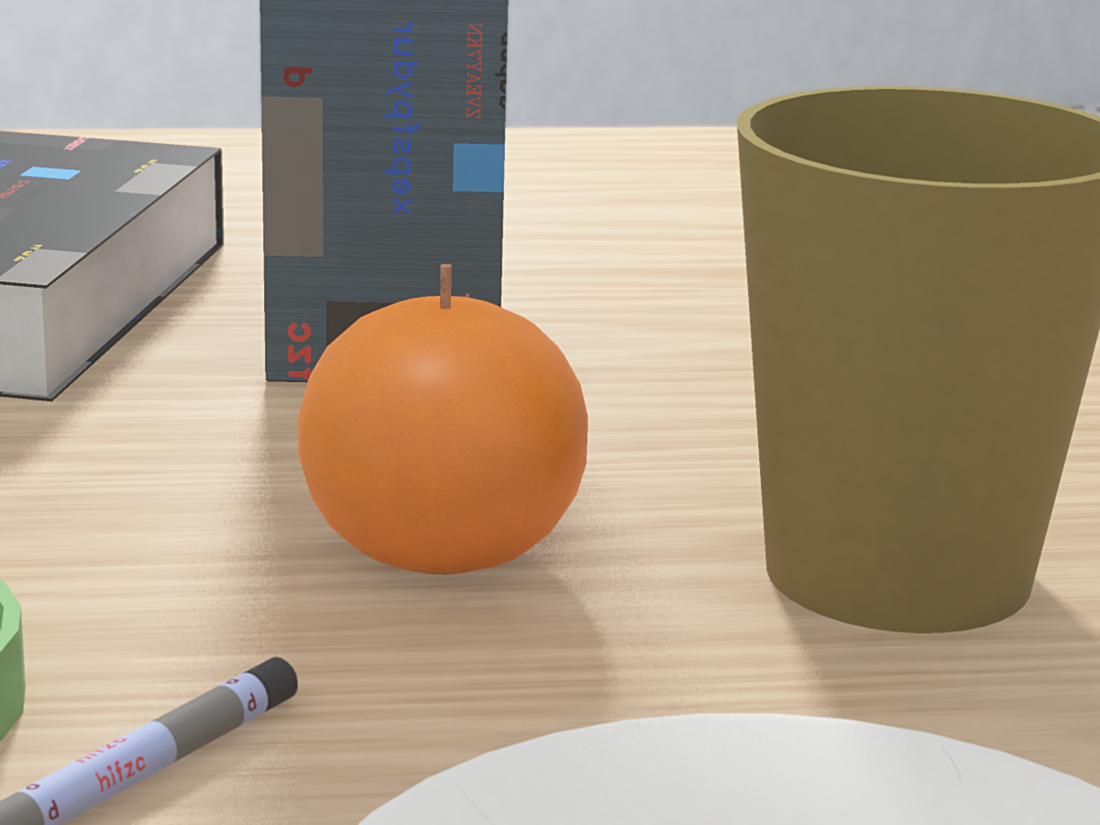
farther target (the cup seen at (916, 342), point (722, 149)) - Point (722, 149).
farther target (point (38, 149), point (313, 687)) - Point (38, 149).
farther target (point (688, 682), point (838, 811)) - Point (688, 682).
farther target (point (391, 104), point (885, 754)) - Point (391, 104).
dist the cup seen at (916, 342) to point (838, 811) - 111 mm.
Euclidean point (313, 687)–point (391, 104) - 202 mm.
